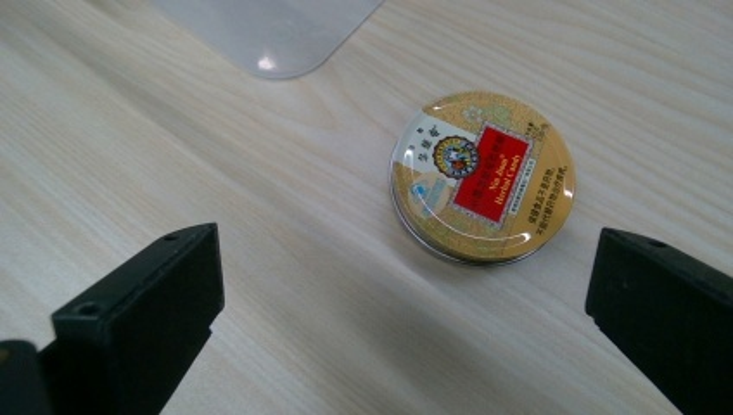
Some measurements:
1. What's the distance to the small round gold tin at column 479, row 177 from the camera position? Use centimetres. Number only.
14.2
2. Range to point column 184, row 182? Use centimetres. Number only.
16.5
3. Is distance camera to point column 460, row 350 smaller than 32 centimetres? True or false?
True
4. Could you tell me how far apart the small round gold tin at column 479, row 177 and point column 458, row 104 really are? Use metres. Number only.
0.032
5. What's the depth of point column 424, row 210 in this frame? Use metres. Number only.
0.138
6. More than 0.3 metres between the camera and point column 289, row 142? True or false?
False
